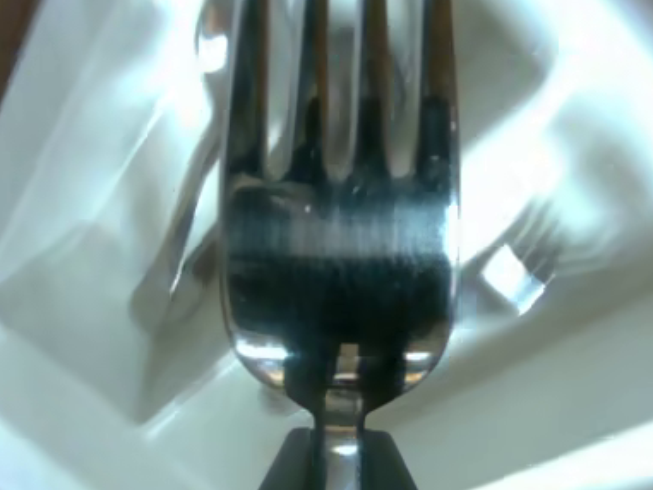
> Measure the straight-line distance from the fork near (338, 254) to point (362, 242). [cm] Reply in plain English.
distance from the fork near (338, 254) to point (362, 242) is roughly 0.4 centimetres
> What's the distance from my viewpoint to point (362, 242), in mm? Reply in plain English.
Seen from the camera, point (362, 242) lies at a depth of 81 millimetres.
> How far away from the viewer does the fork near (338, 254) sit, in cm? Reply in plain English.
The fork near (338, 254) has a depth from the camera of 8.2 centimetres.
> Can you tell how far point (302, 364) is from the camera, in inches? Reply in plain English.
From where the picture was taken, point (302, 364) is about 3.4 inches away.
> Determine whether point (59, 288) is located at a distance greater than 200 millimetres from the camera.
Yes.
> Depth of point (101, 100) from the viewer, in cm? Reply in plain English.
The range from the camera to point (101, 100) is 19.6 centimetres.
